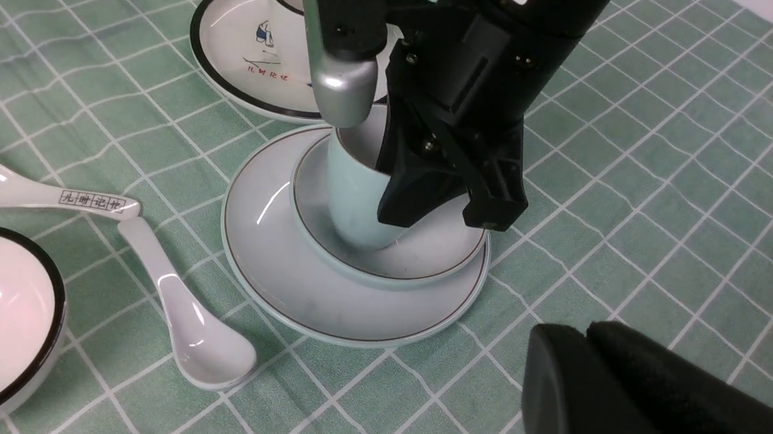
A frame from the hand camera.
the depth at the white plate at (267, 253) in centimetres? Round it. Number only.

40

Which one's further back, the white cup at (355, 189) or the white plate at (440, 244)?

white plate

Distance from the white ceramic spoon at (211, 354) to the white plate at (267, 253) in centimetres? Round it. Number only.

8

